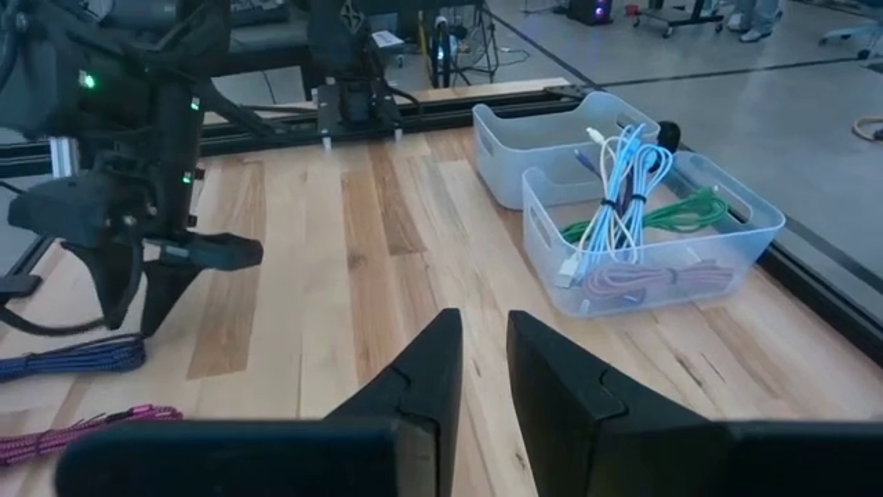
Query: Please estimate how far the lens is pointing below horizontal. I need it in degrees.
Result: 39
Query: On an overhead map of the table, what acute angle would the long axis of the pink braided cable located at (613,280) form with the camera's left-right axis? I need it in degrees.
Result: 8
